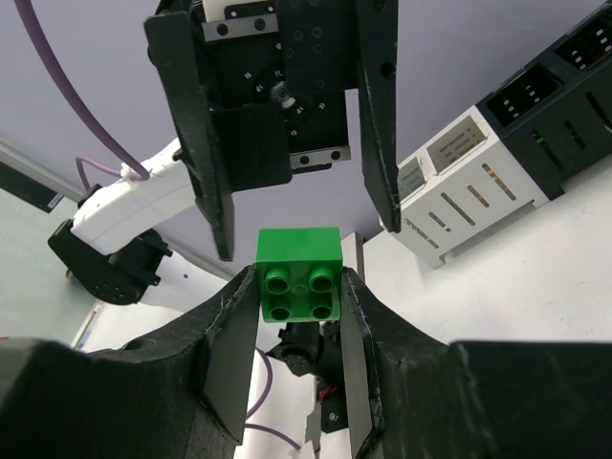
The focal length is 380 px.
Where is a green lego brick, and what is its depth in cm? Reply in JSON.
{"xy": [299, 274], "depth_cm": 13.7}
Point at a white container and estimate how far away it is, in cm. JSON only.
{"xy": [469, 182], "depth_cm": 48.5}
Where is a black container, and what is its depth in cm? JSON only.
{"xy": [559, 86], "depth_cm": 43.7}
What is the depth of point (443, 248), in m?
0.562
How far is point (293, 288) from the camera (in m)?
0.140
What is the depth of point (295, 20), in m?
0.192
